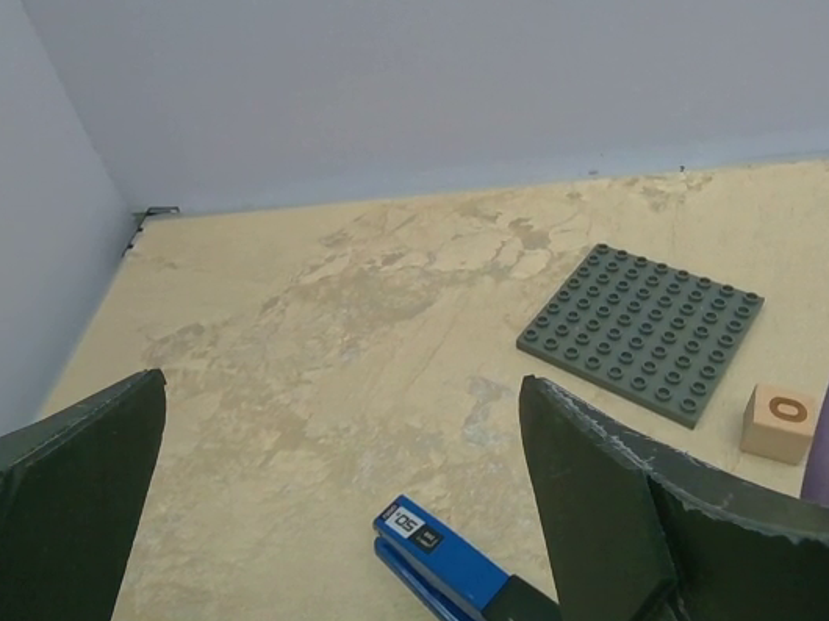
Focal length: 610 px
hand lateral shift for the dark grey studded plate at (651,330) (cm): right: 20.3
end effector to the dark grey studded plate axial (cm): 18.1
